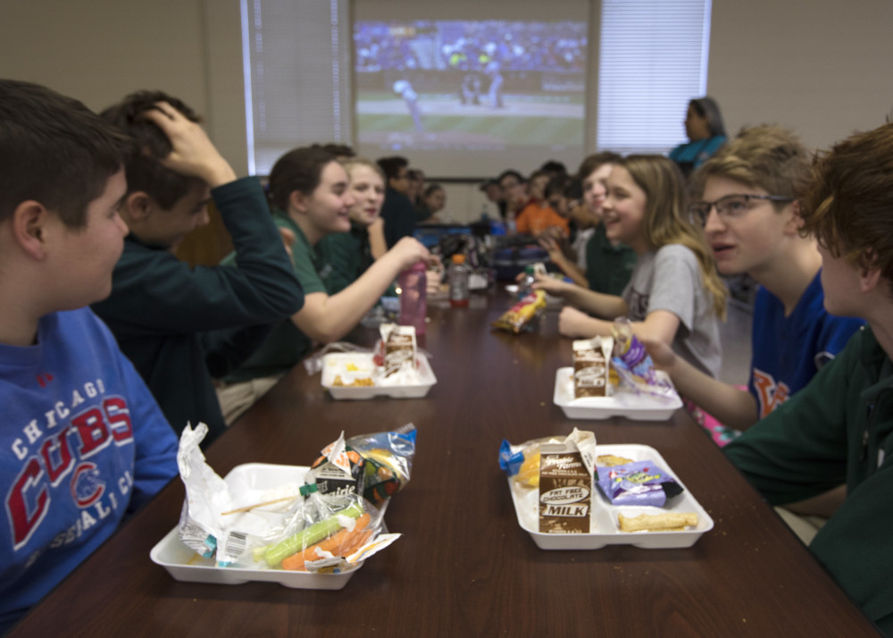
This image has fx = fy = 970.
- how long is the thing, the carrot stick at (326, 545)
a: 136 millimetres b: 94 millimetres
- b: 94 millimetres
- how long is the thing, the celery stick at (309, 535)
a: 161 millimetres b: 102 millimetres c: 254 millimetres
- b: 102 millimetres
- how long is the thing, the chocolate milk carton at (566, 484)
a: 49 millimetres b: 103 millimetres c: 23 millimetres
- b: 103 millimetres
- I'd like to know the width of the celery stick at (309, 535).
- 18 millimetres
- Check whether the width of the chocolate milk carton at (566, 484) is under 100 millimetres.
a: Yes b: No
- a: Yes
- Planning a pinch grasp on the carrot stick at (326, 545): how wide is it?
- 16 millimetres
